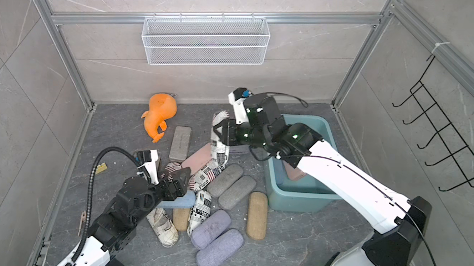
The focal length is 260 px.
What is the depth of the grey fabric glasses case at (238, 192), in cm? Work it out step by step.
Real span ≈ 16.2 cm
Opposite edges: (221, 207), (254, 178)
Span in the image = √((254 - 221)² + (207 - 178)²) = 44 px
Distance = focal length · real span / span in the image = 260 · 16.2 / 44 = 95.7 cm
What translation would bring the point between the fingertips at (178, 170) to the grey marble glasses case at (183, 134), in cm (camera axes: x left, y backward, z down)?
0.8, -31.7, -9.7
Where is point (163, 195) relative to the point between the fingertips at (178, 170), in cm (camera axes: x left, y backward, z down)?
3.0, 9.2, 4.9
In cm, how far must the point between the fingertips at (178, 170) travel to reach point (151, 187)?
12.1
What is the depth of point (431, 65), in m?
0.757
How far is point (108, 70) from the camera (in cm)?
112.9
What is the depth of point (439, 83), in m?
0.752
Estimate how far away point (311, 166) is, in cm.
49.5
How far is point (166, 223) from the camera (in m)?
0.841
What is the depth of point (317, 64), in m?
1.107
